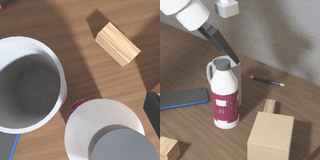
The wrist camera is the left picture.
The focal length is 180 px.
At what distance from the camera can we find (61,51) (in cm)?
23.5

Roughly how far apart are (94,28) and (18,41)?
0.141 metres

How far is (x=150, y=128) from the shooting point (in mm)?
232

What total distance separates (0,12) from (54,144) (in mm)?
190

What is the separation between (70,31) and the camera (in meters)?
0.238

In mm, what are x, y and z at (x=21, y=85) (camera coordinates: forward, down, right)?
(223, 7, -76)

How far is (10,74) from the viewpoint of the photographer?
179 mm

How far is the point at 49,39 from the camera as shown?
0.235 m

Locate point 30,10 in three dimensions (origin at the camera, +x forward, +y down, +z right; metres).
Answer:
(0.238, -0.094, -0.068)

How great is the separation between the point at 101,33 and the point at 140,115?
114 millimetres

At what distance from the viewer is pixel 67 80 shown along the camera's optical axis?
0.232 meters

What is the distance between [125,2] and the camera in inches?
9.71

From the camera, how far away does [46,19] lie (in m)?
0.238

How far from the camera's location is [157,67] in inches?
9.46

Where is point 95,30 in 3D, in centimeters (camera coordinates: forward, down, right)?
(24.0, -6.7, 2.0)
